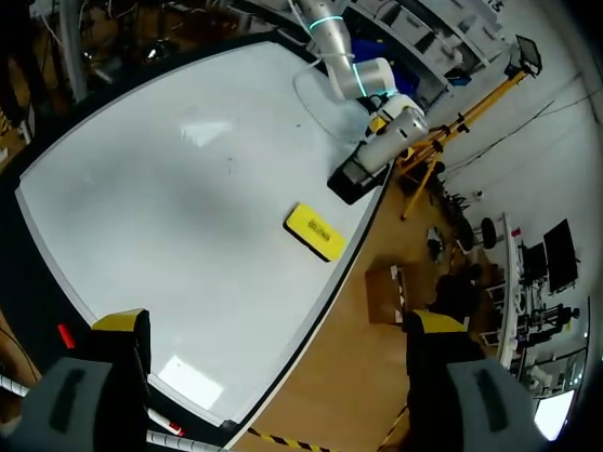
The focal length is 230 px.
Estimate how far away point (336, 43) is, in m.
0.42
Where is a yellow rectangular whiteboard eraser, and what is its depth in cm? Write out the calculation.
Position in the image: (302, 224)
Endpoints: (291, 212), (342, 254)
Apparent span = sqrt((342 - 291)**2 + (254 - 212)**2) = 66 px
Real span ~ 11.6 cm
Distance = focal length * real span / apparent span = 230 * 11.6 / 66 = 40.4 cm
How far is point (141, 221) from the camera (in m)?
0.30
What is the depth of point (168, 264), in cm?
29.7
